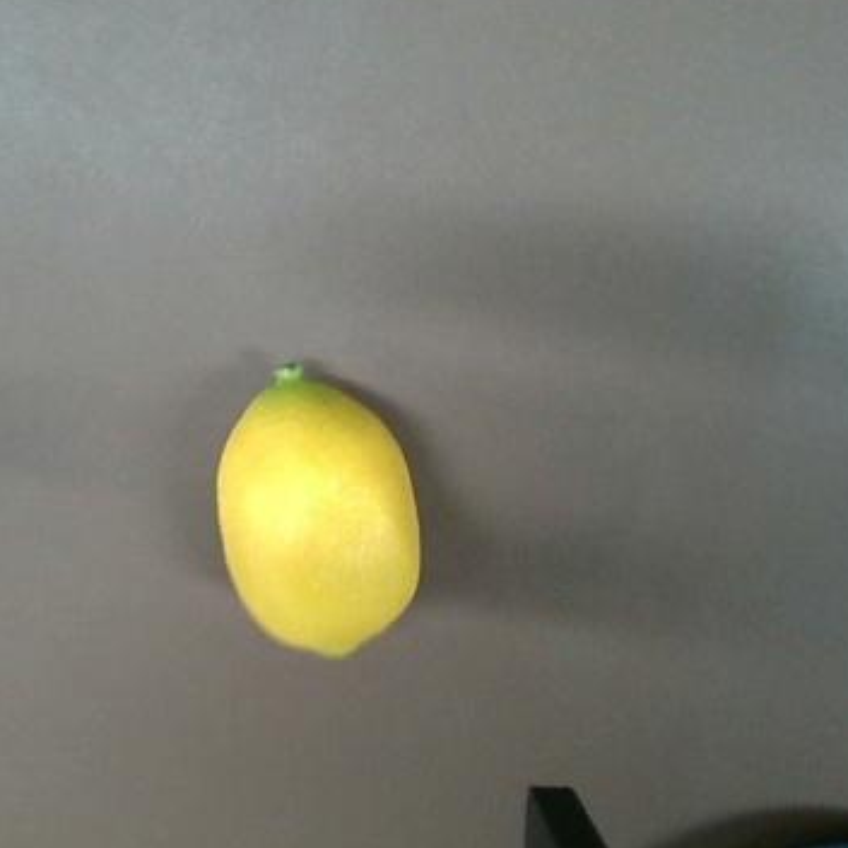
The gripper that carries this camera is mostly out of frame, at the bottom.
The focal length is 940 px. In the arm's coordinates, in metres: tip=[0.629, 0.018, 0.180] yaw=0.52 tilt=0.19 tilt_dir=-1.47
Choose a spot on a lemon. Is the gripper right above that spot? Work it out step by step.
Lemon: pixel (316, 502)
Spot straight below the gripper: (307, 585)
Offset right in the picture ≈ 0.003 m
Offset up in the picture ≈ 0.026 m
Picture right, in the arm's axes = (cos(yaw), sin(yaw)) = (cos(0.52), sin(0.52)) = (0.868, 0.497)
Picture up, in the arm's axes = (-sin(yaw), cos(yaw)) = (-0.497, 0.868)
Move = offset right × picture right + offset up × picture up = 0.003 × (0.868, 0.497) + 0.026 × (-0.497, 0.868) = (-0.010, 0.024) m
New position = tip + move = (0.629, 0.018) + (-0.010, 0.024) = (0.619, 0.042) m
Length of the move = √((-0.010)² + 0.024²) = 0.026 m
Lined up (within 0.02 m)? 0.026 ≥ 0.02, so no
